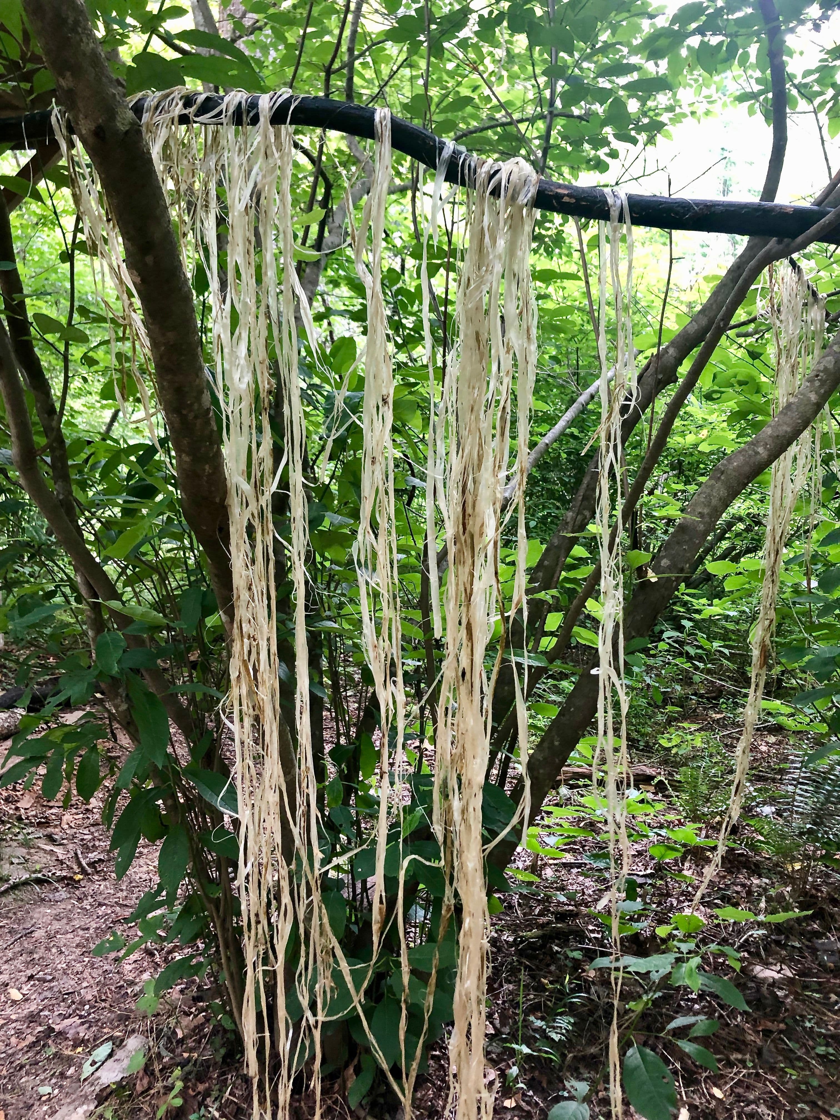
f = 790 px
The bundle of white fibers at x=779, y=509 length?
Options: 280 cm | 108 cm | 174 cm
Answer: 108 cm
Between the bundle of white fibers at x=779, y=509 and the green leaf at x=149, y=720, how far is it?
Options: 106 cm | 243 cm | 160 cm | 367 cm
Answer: 106 cm
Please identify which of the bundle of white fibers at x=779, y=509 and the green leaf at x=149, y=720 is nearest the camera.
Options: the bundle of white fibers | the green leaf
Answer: the green leaf
